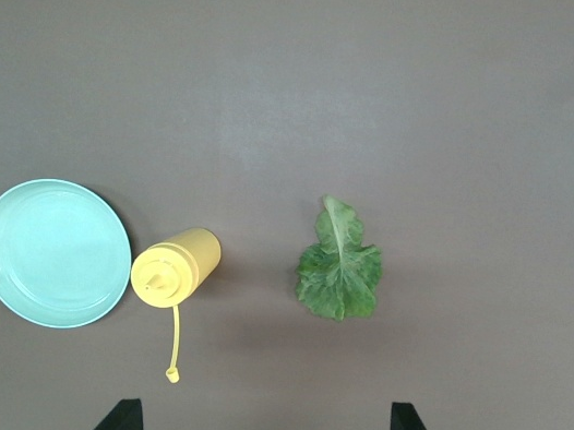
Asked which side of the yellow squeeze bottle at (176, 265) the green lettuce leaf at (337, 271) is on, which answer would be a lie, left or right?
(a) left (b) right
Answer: a
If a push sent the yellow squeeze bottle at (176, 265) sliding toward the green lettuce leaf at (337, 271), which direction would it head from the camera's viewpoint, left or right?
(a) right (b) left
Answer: a
